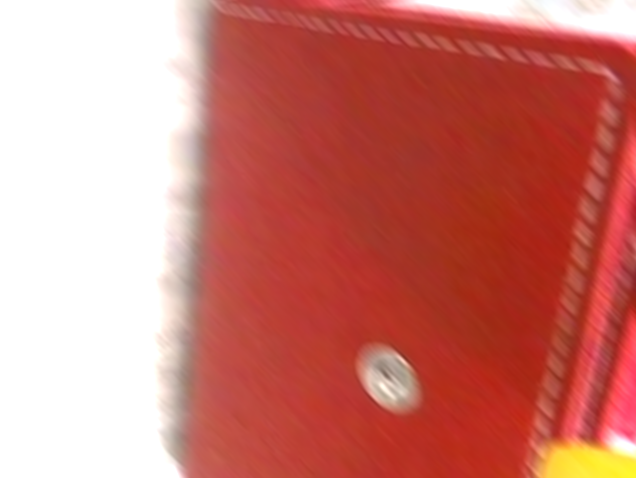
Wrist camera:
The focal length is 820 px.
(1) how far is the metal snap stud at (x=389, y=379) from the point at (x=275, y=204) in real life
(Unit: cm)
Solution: 3.4 cm
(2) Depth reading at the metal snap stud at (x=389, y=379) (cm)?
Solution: The metal snap stud at (x=389, y=379) sits about 13.0 cm away.
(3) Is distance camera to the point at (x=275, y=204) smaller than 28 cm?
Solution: yes
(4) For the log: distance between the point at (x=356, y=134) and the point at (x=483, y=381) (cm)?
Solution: That's roughly 4.0 cm.
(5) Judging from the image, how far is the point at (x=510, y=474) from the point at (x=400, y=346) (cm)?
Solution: Just about 2.3 cm.
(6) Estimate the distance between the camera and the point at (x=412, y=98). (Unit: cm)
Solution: I'd estimate 11.7 cm.
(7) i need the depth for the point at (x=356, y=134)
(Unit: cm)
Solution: Estimated at 12.4 cm.
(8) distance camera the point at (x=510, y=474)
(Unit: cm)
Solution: Approximately 11.6 cm.
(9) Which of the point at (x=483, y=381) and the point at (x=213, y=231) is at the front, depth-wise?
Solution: Looks like the point at (x=483, y=381).
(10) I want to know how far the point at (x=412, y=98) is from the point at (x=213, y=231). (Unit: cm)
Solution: I get 5.1 cm.
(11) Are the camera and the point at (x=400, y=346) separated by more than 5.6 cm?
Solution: yes
